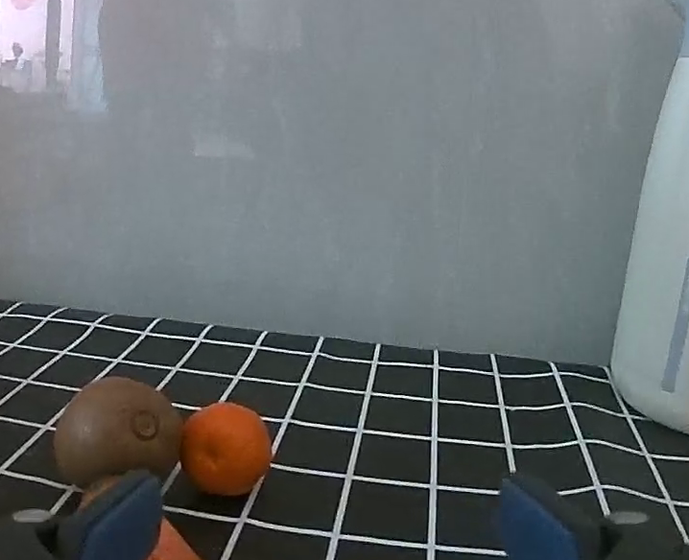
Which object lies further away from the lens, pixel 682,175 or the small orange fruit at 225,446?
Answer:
Pixel 682,175.
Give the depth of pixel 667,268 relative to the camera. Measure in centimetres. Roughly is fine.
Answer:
About 37 centimetres.
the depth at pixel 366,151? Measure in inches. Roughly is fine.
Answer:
About 19 inches.
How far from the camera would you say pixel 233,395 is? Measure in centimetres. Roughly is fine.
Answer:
About 40 centimetres.
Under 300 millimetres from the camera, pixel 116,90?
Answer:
No.
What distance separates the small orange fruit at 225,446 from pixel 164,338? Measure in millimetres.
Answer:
About 197 millimetres.
